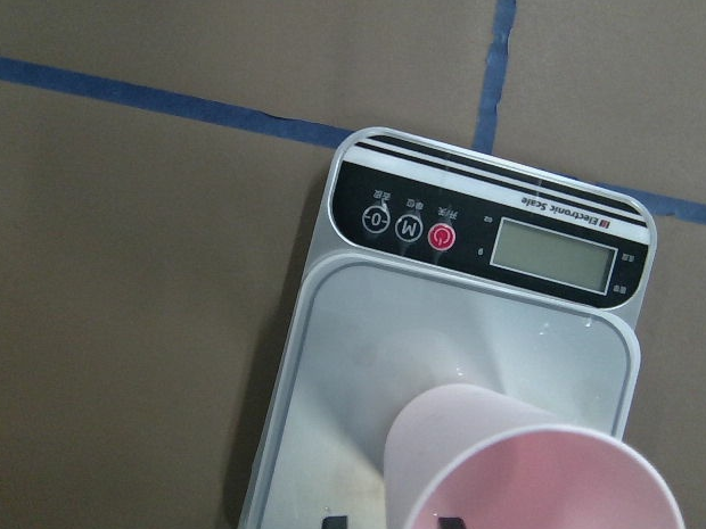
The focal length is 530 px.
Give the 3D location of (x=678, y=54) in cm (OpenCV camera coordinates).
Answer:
(15.5, -10.1, 25.1)

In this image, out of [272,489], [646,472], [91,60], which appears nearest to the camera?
[646,472]

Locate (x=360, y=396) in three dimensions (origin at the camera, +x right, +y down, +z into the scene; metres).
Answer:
(0.003, 0.053, 0.213)

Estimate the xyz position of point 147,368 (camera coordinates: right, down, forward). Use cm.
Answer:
(-9.2, 4.6, 23.7)

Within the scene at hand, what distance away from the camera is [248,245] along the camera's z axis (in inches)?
9.42

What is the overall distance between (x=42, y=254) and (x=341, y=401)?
0.477 ft

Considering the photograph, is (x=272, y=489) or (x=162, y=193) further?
(x=162, y=193)

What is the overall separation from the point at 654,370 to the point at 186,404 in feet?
0.728

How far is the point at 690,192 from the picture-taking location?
0.832ft

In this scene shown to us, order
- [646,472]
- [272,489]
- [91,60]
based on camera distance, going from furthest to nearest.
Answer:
1. [91,60]
2. [272,489]
3. [646,472]

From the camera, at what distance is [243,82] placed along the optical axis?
237 mm

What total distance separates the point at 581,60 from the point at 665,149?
0.059m

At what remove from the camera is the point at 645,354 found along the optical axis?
0.254 metres

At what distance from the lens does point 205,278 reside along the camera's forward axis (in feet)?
0.782

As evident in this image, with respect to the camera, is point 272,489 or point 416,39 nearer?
point 272,489

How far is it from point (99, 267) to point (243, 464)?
10.9cm

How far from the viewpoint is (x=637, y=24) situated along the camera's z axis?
249 mm

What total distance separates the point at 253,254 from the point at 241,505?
115mm

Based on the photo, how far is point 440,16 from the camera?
0.242 meters

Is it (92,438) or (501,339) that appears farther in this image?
(92,438)

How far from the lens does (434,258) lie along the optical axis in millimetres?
226

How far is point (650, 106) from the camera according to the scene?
0.251 meters

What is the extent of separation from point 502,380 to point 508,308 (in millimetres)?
30
